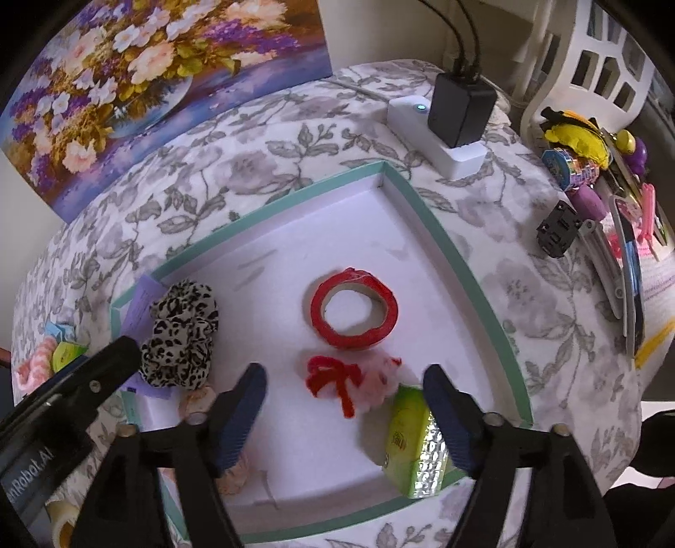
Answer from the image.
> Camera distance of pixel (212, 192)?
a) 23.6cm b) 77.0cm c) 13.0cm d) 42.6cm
a)
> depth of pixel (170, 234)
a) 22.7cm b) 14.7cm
a)
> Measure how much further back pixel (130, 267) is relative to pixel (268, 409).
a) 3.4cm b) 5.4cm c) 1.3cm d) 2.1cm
b)
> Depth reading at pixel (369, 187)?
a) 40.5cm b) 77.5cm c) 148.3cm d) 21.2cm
d)
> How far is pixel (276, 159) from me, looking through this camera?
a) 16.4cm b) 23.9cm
b)
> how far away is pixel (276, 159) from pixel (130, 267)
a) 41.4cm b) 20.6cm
b)
